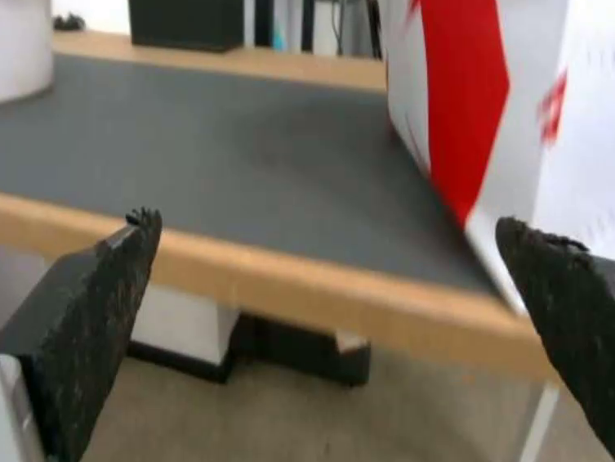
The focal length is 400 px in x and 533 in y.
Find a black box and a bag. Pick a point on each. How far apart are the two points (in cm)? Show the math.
Black box: pixel (174, 13), depth ≈ 76.0 cm
Bag: pixel (533, 42), depth ≈ 16.8 cm
Offset in the image plane ≈ 41.4 cm
Depth offset = 76.0 − 16.8 = 59.2 cm
Total distance = √(offset in the image plane² + depth offset²) = √(41.4² + 59.2²) = 72.2 cm
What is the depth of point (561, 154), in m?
0.174
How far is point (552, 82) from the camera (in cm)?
16.5
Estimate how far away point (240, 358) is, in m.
1.356
